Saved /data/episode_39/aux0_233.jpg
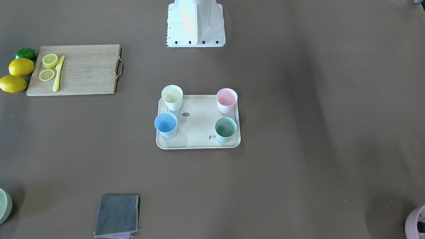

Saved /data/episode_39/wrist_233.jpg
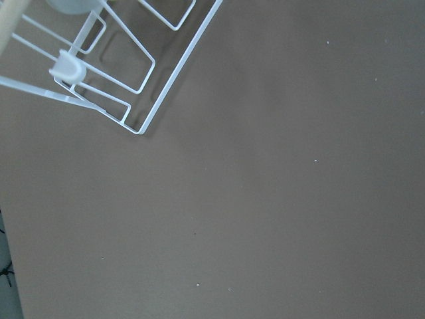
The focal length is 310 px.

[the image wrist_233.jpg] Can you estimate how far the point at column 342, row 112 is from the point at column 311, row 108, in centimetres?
3.4
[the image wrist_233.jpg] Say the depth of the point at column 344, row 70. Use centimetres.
33.8
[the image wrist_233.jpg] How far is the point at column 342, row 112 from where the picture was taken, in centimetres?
33.9
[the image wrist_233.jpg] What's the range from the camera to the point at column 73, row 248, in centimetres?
39.4
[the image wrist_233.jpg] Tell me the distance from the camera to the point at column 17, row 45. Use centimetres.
39.9
